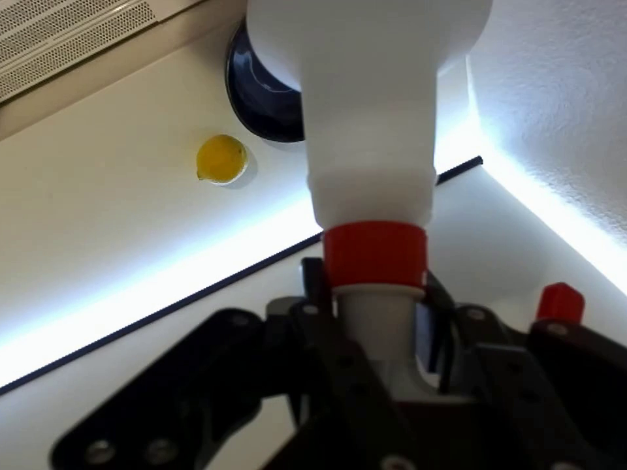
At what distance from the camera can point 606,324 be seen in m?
0.60

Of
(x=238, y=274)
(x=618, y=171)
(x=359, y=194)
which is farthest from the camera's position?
(x=238, y=274)

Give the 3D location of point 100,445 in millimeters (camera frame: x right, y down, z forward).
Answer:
(-35, 35, 78)

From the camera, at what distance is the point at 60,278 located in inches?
30.20

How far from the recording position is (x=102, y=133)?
635 mm

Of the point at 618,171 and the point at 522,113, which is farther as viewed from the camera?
the point at 522,113

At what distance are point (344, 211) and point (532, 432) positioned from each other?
0.09 meters

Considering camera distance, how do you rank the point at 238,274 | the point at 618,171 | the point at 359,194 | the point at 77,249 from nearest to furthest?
1. the point at 359,194
2. the point at 618,171
3. the point at 77,249
4. the point at 238,274

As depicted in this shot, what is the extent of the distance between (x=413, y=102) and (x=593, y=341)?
0.08 meters

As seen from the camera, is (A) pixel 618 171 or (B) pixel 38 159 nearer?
(A) pixel 618 171

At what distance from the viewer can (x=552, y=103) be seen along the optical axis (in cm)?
61.0

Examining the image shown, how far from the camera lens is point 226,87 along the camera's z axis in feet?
1.94

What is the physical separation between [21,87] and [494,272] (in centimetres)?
75.6

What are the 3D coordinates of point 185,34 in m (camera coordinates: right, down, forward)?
(-0.169, -0.264, 0.623)

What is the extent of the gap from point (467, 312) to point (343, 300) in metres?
0.04

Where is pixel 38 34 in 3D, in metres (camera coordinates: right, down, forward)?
(-0.396, -0.290, 0.671)

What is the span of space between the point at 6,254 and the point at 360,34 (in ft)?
2.44

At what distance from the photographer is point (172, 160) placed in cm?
69.5

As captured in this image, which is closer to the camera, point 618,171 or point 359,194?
point 359,194

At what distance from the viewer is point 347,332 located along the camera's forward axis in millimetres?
146

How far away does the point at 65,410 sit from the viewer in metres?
0.76

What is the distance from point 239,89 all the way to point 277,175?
19.0 centimetres

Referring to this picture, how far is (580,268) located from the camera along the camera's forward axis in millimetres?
662
